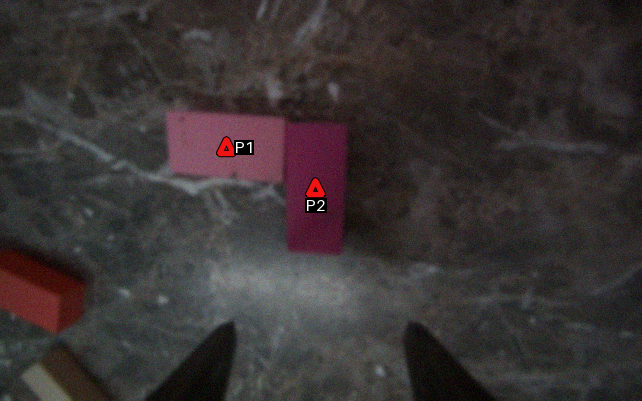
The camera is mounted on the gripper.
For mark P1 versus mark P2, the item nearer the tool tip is mark P2.
